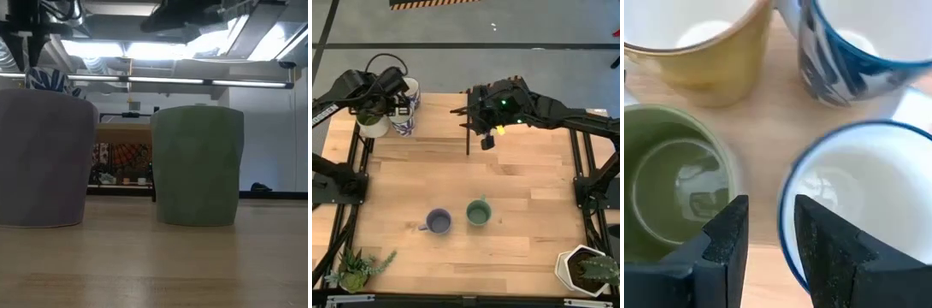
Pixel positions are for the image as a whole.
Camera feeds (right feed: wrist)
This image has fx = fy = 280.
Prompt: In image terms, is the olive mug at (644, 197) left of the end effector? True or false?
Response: true

